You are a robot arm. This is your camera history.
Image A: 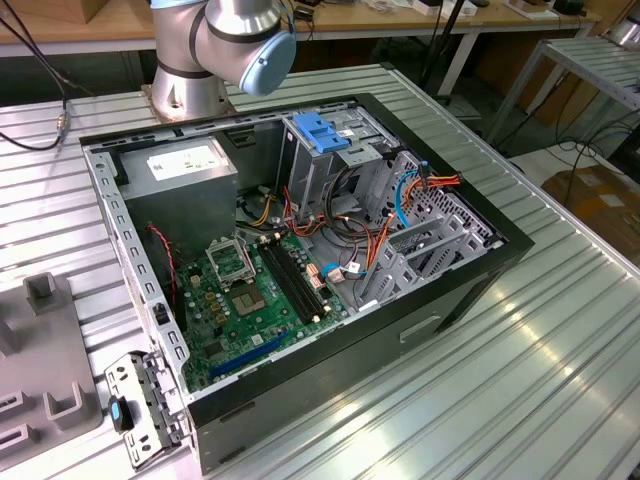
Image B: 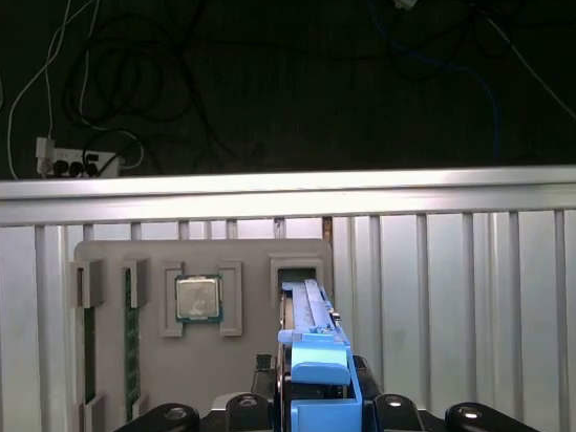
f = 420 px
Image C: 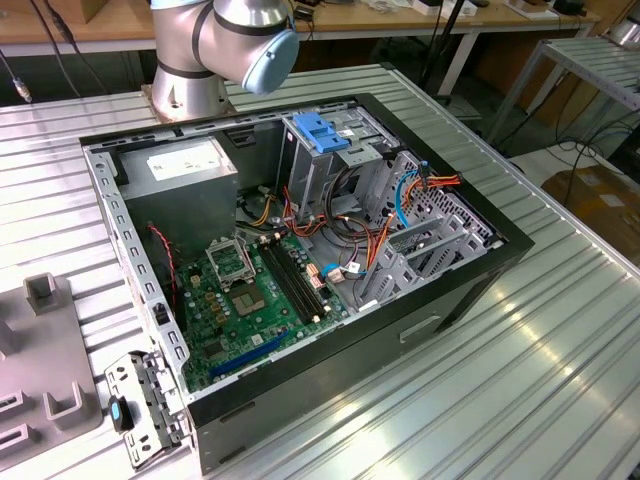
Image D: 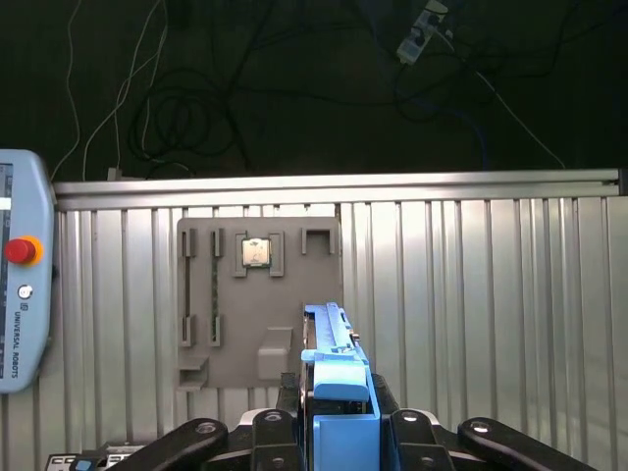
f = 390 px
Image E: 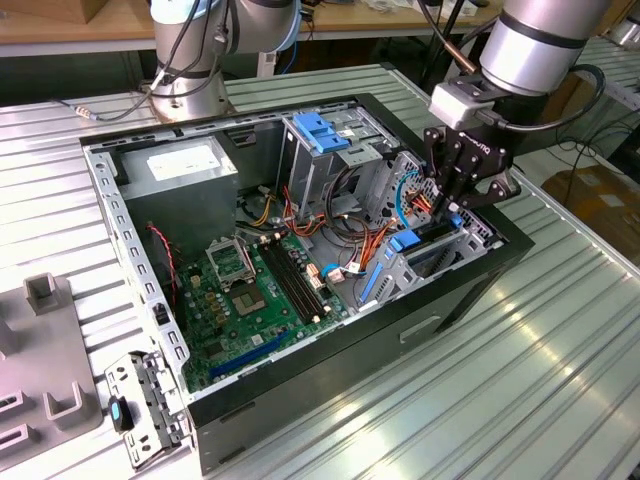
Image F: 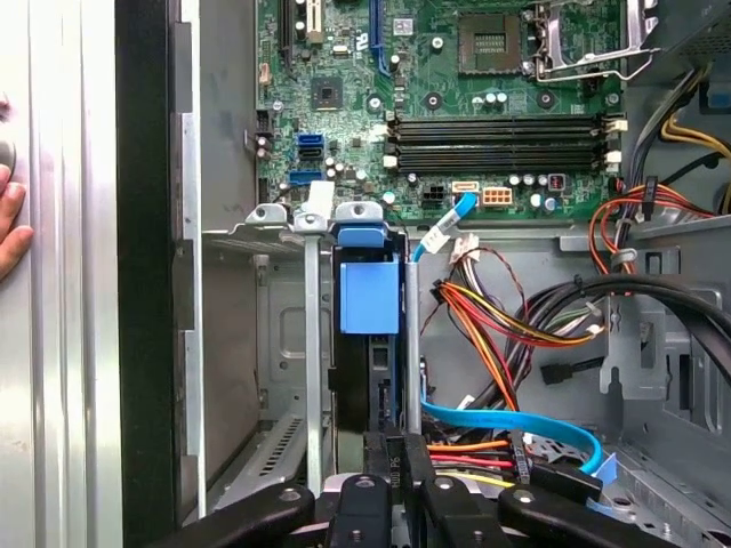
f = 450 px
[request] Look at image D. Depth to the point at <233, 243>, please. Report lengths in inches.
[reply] Approx. 19.3 inches
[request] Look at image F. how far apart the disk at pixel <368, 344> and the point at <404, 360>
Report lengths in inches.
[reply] Approx. 0.7 inches
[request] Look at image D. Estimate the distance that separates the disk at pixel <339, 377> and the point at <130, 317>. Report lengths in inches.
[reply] Approx. 17.5 inches
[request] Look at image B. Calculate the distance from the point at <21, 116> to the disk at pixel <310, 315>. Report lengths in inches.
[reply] Approx. 50.3 inches
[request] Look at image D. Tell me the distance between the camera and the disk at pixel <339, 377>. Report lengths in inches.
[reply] Approx. 5.1 inches
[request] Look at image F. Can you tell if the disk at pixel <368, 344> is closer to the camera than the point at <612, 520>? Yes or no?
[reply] No
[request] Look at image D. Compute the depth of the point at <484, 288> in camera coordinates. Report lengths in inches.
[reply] Approx. 20.0 inches
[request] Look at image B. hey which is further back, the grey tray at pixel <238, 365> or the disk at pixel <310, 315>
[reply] The grey tray
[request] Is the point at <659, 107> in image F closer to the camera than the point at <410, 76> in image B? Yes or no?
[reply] Yes
